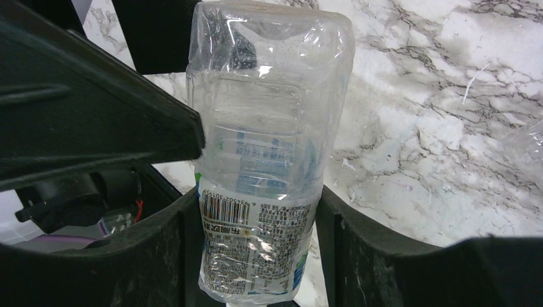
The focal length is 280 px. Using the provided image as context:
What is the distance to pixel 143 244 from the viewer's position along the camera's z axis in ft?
0.24

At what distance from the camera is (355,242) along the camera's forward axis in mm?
79

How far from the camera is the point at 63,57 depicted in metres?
0.07

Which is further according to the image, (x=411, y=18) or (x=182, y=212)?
(x=411, y=18)

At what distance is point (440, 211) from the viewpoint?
27.6 centimetres

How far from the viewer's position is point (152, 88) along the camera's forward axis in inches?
2.87

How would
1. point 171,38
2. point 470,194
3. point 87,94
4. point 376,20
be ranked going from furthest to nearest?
point 376,20 > point 470,194 > point 171,38 > point 87,94

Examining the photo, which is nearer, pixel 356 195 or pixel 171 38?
pixel 171 38

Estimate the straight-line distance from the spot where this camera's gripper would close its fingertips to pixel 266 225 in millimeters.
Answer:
33

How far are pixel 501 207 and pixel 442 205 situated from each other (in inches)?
1.91

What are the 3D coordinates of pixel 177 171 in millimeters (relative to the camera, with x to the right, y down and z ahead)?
(-140, 23, 402)

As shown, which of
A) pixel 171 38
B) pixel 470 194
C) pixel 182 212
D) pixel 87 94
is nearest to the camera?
pixel 87 94

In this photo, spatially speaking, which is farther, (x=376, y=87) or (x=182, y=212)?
(x=376, y=87)

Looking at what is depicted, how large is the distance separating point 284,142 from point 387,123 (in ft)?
0.71

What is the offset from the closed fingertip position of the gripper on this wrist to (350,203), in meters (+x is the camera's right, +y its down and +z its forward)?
(0.093, 0.035, 0.161)

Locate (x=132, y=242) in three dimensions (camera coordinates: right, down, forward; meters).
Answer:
(-0.037, 0.023, 0.073)

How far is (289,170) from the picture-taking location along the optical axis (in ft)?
0.37

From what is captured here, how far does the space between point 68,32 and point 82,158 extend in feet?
0.11

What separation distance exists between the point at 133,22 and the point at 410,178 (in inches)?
10.79

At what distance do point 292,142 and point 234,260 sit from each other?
0.200ft

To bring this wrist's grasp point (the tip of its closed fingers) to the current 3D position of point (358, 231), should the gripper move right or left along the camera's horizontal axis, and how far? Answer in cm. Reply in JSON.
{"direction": "right", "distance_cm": 3.2}

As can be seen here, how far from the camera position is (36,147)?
0.08 metres

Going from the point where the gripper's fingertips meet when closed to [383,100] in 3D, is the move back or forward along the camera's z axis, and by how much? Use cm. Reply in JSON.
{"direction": "forward", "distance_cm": 14.1}

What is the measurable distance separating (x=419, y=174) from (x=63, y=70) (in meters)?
0.30

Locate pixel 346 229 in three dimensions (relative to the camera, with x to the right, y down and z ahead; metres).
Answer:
(0.023, 0.023, 0.087)

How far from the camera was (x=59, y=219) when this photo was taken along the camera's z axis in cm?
30.4

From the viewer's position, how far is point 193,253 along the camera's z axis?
11.3cm
